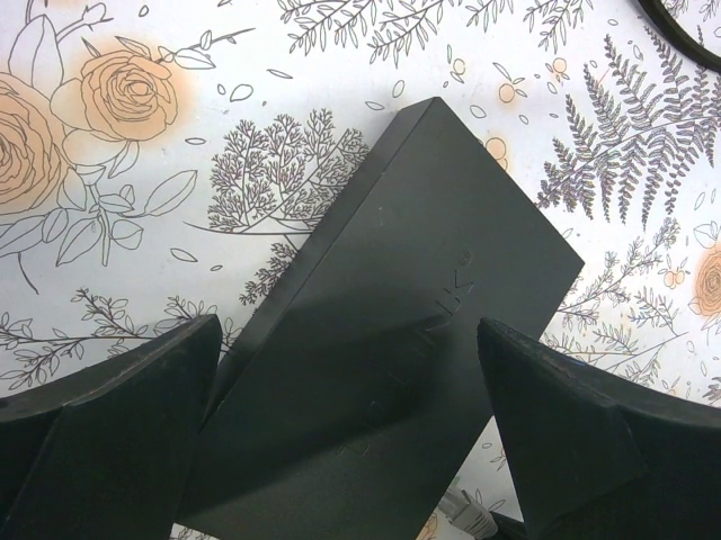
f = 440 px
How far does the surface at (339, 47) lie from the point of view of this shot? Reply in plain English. The estimated depth of the surface at (339, 47) from the camera is 16 cm.
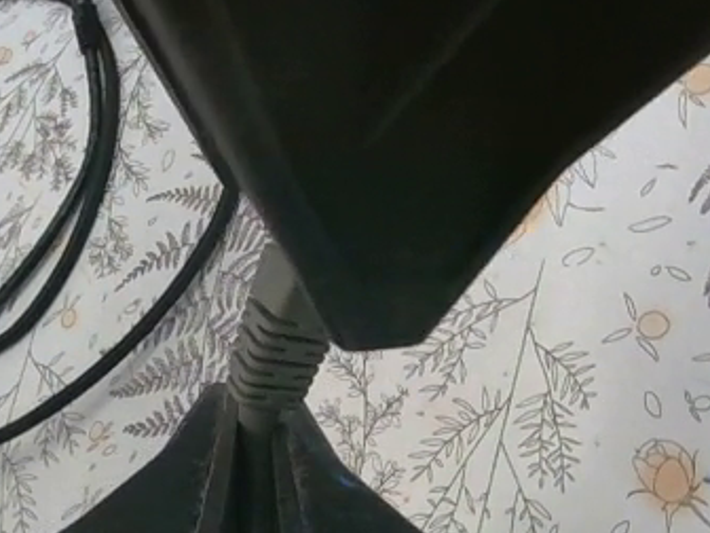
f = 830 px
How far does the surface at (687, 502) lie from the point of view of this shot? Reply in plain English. The estimated depth of the surface at (687, 502) from the camera is 25 cm.
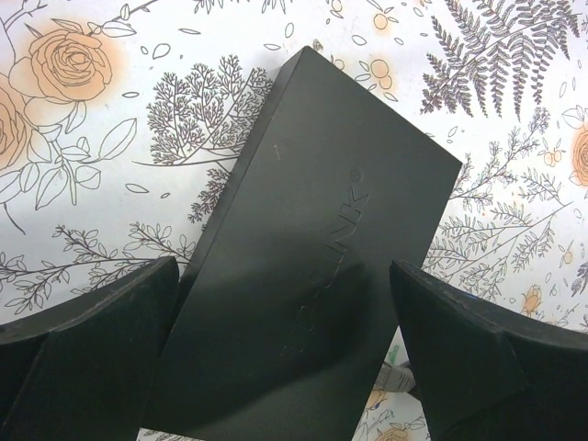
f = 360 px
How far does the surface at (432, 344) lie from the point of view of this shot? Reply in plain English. The estimated depth of the surface at (432, 344) from the camera is 11 cm.
